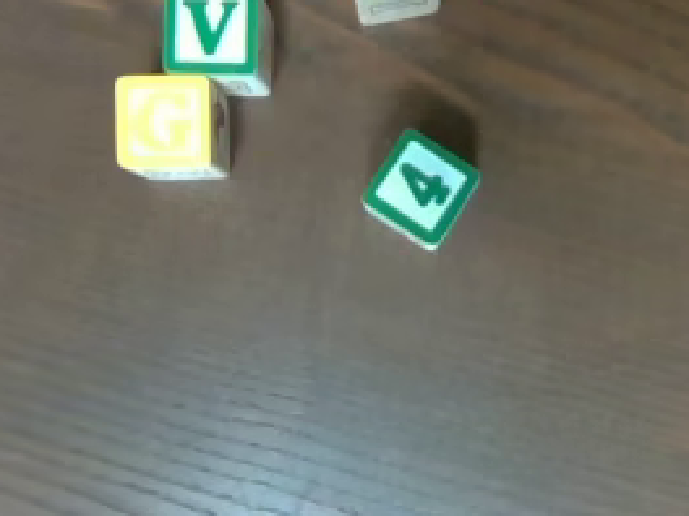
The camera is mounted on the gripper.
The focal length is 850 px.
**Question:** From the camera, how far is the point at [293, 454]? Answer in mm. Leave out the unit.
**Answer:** 313

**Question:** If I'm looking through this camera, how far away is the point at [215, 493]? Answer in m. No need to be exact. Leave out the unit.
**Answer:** 0.32

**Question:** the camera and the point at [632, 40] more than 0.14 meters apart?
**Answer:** yes

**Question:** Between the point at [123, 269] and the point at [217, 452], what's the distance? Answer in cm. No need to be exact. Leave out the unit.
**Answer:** 7

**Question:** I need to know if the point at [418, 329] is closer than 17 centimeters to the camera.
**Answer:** no

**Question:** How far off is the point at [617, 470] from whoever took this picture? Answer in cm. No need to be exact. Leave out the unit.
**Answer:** 30

